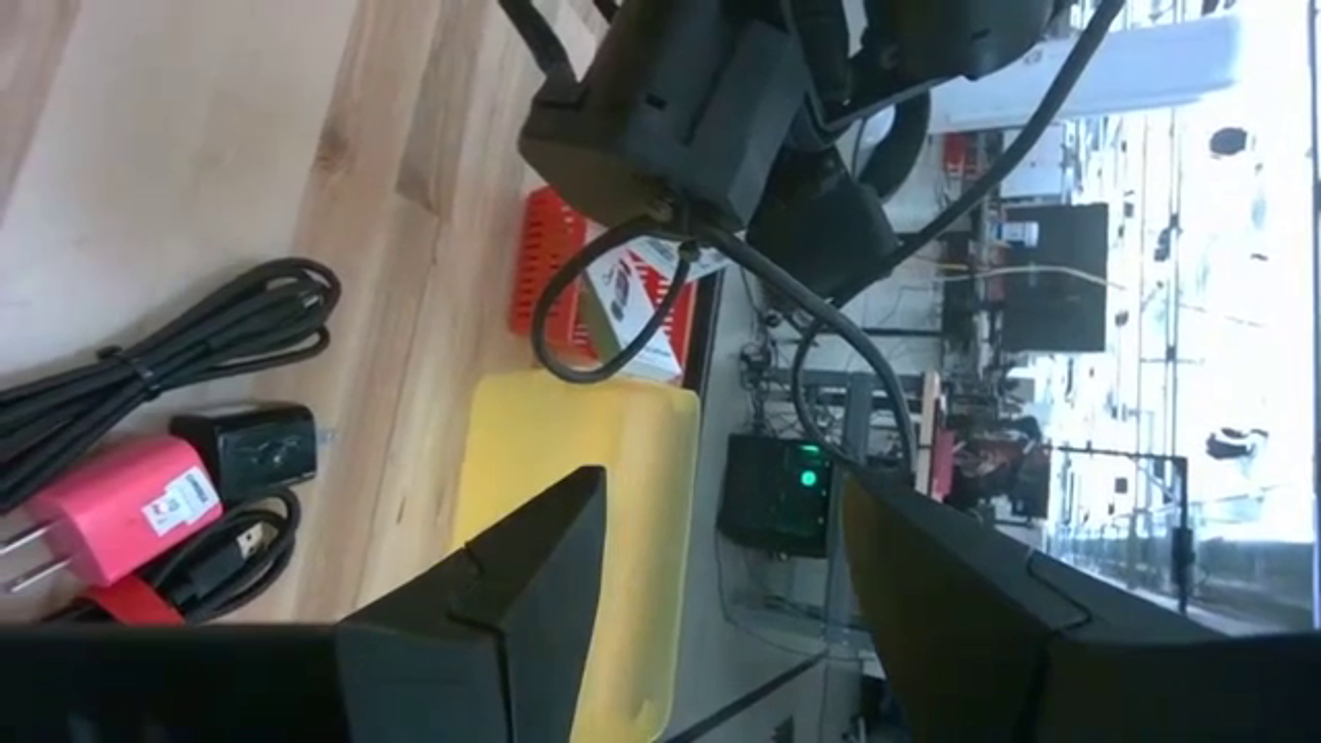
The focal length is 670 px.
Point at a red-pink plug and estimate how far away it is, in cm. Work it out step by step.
Pixel: (135, 498)
Endpoints: (72, 472), (132, 571)
Size in pixels = √((132 − 72)² + (571 − 472)²) = 116 px
Physical size ≈ 3.6 cm
Distance from the camera = focal length × physical size ÷ size in pixels = 670 × 3.6 ÷ 116 = 20.8 cm
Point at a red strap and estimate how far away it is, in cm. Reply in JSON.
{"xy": [131, 599], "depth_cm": 21.9}
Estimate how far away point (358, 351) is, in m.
0.319
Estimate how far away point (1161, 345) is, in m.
3.146
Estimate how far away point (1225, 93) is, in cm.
316.8
